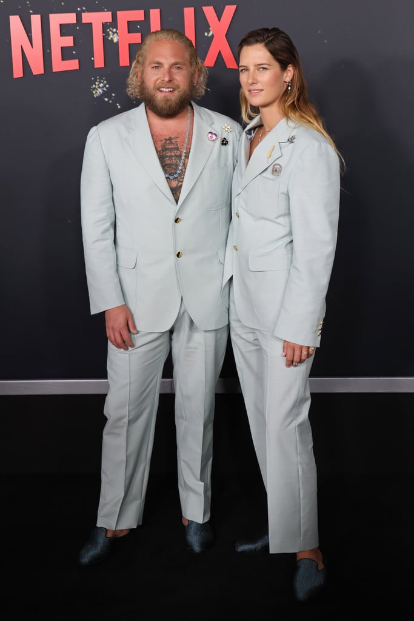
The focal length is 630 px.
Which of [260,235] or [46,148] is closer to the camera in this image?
[260,235]

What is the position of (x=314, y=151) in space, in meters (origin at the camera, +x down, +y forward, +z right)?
(-0.49, 1.94, 0.33)

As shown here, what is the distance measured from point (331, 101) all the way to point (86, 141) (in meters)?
1.08

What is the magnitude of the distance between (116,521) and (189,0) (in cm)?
211

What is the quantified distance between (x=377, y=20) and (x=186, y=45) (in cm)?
88

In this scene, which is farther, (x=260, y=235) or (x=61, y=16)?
(x=61, y=16)

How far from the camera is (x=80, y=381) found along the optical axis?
2.95m

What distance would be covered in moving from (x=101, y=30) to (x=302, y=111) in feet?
3.45

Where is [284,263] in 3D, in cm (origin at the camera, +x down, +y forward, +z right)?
(-15, 206, 26)

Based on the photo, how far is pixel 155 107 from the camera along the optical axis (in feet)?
7.24

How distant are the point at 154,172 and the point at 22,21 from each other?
1.03 meters

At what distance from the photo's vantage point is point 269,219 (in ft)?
6.73

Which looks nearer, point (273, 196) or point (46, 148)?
point (273, 196)

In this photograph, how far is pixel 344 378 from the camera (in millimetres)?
2900

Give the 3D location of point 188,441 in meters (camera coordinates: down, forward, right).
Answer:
(0.52, 2.47, -0.07)

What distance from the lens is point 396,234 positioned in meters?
2.79

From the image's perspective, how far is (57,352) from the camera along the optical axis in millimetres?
2947

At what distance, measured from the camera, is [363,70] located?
103 inches

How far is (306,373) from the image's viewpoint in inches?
83.4

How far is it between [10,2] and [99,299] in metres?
1.36

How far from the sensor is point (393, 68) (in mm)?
2619
